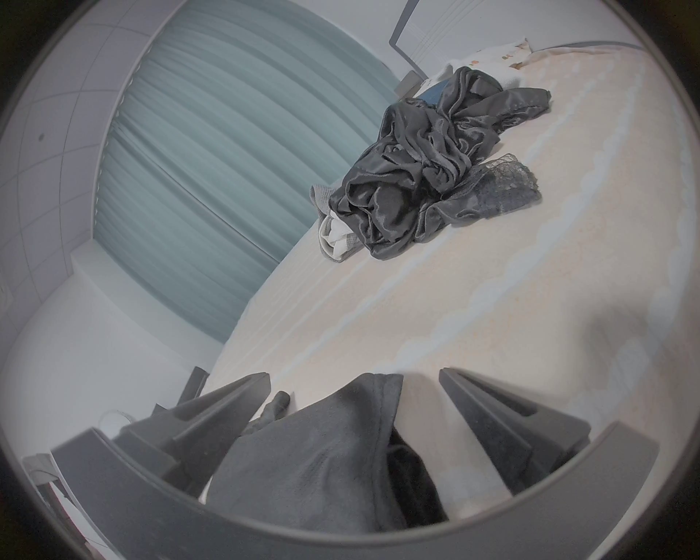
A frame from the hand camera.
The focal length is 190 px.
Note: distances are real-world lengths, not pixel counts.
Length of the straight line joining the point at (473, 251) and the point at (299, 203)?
142.7 cm
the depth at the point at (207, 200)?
125.3 cm
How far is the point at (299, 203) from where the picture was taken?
134.5 cm
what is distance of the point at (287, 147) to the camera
111.7 cm
